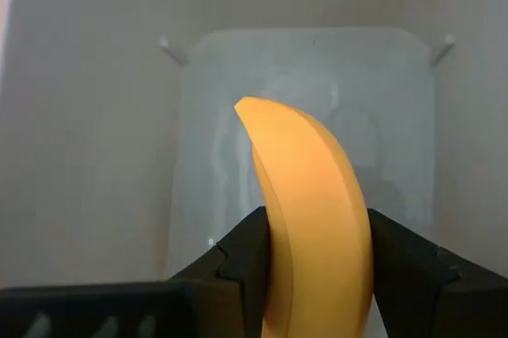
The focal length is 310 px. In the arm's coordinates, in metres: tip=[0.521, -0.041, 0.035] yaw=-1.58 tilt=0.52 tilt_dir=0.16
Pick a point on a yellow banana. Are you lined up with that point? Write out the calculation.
Yellow banana: at (306, 234)
Where the gripper would land: (322, 224)
Gap right in the picture ≈ -0.004 m
Gap up in the picture ≈ -0.002 m
Picture right, in the arm's axes = (cos(yaw), sin(yaw)) = (cos(-1.58), sin(-1.58)) = (-0.009, -1.000)
Picture up, in the arm's axes = (-sin(yaw), cos(yaw)) = (1.000, -0.009)
Move = gap right * picture right + gap up * picture up = -0.004 * (-0.009, -1.000) + (-0.002) * (1.000, -0.009) = (-0.002, 0.004) m
New position = tip + move = (0.521, -0.041) + (-0.002, 0.004) = (0.519, -0.037) m
Length of the move = sqrt((-0.002)^2 + 0.004^2) = 0.004 m
Lined up (within 0.02 m)? 0.004 < 0.02, so yes
